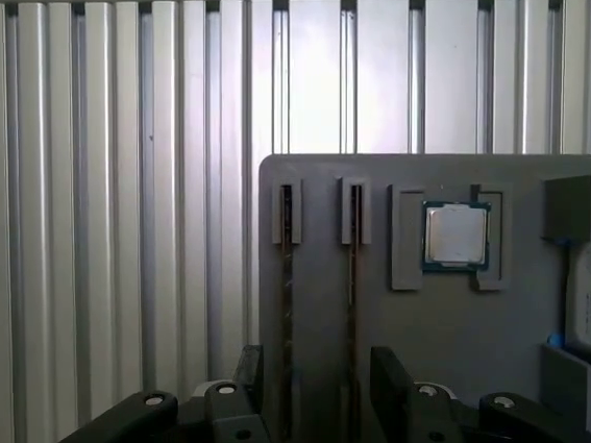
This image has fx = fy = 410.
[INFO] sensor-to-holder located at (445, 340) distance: 23.3 cm
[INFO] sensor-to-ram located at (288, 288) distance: 23.2 cm
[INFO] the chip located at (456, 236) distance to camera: 22.0 cm
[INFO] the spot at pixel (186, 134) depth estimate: 23.9 cm
